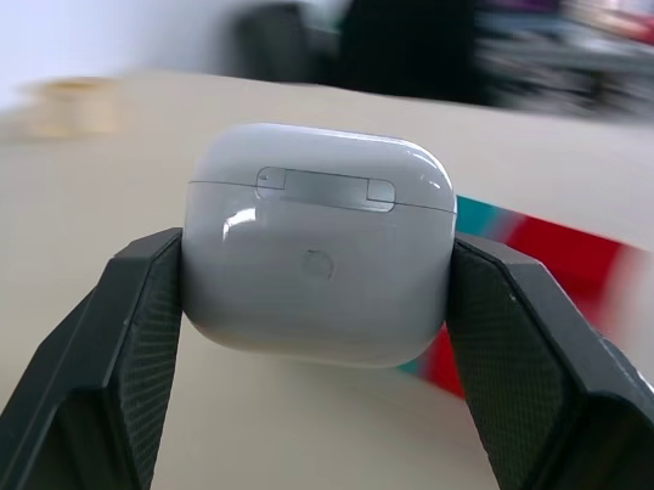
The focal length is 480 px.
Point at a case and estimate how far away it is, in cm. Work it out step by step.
Position in the image: (319, 242)
Opposite edges: (184, 228), (449, 261)
Span in the image = √((449 − 184)² + (261 − 228)²) = 267 px
Actual span ≈ 5.1 cm
Distance from the camera = focal length × actual span ÷ span in the image = 480 × 5.1 ÷ 267 = 9.2 cm
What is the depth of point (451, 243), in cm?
9.0
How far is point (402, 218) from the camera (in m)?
0.09
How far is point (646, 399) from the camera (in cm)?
5.8
